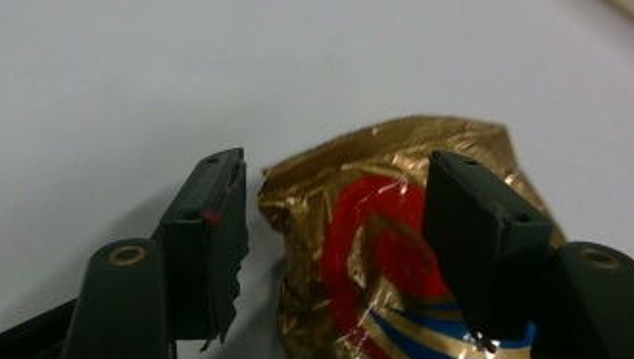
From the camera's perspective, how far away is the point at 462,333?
0.265 ft

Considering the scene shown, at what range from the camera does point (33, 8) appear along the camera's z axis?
5.34 inches

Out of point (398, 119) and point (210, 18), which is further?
point (210, 18)

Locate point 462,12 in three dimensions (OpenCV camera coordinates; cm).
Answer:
(7.0, -8.1, 20.4)

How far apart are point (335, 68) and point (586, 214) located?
4.36 inches

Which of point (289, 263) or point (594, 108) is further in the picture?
point (594, 108)

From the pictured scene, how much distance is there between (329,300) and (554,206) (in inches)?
4.26

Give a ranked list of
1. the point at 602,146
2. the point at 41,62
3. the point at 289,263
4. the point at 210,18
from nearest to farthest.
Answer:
the point at 289,263 → the point at 41,62 → the point at 210,18 → the point at 602,146

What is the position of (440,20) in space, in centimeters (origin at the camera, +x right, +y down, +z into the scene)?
(5.8, -7.5, 19.6)

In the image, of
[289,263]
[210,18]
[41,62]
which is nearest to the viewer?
[289,263]

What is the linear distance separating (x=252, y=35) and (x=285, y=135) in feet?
0.152

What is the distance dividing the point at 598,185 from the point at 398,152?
0.355ft

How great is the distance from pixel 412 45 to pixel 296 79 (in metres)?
0.060

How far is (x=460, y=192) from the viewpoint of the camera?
8.2 cm

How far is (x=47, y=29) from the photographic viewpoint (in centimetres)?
13.3

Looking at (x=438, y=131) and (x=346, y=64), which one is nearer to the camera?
(x=438, y=131)

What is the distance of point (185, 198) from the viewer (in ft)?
0.246

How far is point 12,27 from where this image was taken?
0.130 meters

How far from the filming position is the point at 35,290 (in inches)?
3.84

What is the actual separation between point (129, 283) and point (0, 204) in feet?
0.233

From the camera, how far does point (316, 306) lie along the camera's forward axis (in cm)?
9.5

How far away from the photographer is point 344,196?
0.104 metres

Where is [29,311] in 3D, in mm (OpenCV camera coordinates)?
(-68, 31, 95)
